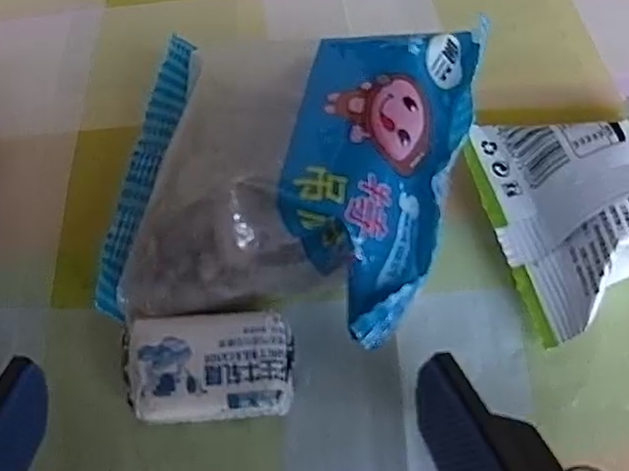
Looking at this photo, what's the depth of the candy?

About 11.8 cm

What's the minimum gripper opening that fits around the candy?

About 2.2 cm

Estimate the actual length of the candy.

About 3.4 cm

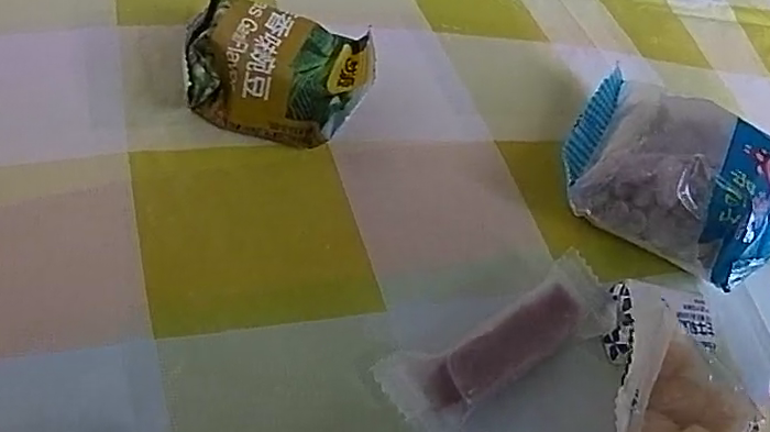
Looking at this photo, what's the depth of the blue cartoon bag?

About 17.6 cm

What's the minimum gripper opening that fits around the green wrapped snack?

About 5.0 cm

